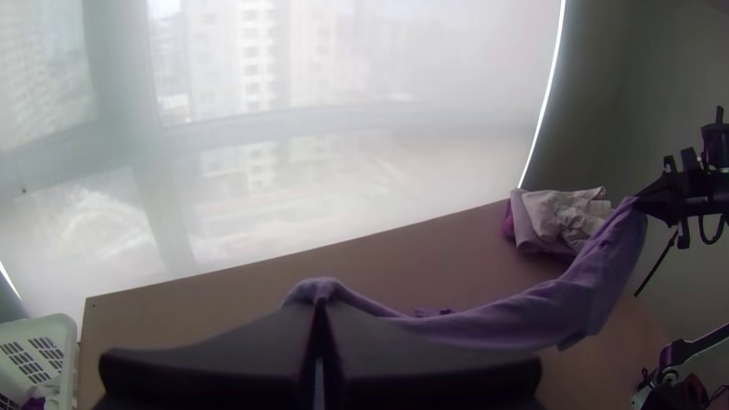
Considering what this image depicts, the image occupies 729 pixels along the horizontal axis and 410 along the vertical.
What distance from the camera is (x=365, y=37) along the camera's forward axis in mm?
687

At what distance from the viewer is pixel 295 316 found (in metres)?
0.076

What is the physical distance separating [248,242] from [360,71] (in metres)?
0.553

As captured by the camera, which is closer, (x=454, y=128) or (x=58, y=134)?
(x=58, y=134)

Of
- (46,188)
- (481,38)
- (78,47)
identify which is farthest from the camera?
(481,38)

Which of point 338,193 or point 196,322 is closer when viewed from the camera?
point 196,322

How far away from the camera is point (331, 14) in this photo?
24.47 inches

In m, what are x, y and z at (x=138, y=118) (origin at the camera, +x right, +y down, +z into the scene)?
(-0.472, -0.196, 0.541)

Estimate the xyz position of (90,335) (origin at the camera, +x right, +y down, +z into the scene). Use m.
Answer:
(-0.482, 0.232, 0.378)

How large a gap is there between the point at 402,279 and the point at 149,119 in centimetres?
62.8

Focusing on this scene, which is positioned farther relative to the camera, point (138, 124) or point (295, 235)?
point (295, 235)

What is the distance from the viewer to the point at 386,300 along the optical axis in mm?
559

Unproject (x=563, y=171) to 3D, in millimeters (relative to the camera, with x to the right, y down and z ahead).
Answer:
(812, -145, 1113)

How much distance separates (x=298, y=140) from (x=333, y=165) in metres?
0.127

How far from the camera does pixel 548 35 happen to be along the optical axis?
36.06 inches

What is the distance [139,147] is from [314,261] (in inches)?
18.39

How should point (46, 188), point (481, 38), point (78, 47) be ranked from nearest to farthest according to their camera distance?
point (78, 47), point (46, 188), point (481, 38)

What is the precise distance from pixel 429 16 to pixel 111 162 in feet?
2.801

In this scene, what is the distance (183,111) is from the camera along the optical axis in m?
0.589

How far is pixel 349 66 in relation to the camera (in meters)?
0.712

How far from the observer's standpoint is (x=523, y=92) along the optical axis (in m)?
1.017

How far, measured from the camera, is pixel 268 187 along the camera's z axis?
796 millimetres

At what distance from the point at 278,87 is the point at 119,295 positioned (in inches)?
22.08
